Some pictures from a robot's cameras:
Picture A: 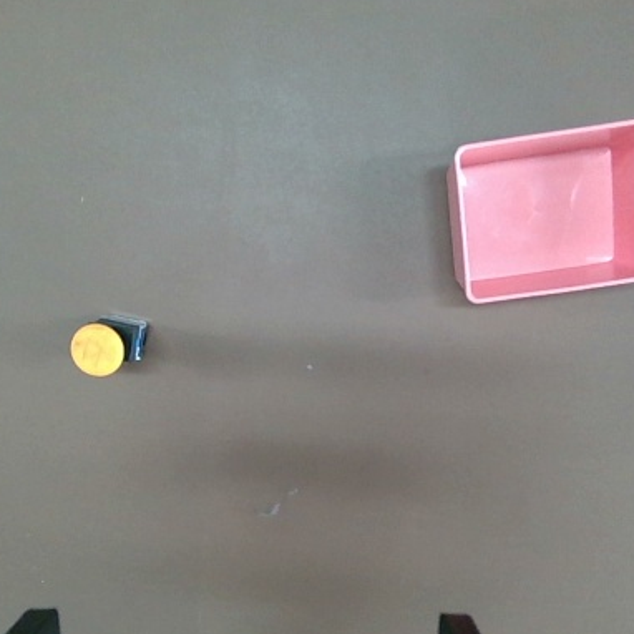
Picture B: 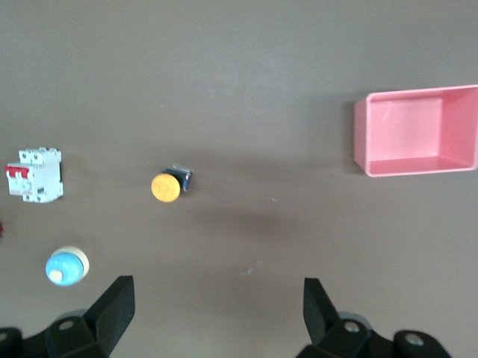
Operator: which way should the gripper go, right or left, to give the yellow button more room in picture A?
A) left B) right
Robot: B
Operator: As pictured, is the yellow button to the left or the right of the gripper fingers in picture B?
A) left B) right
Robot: A
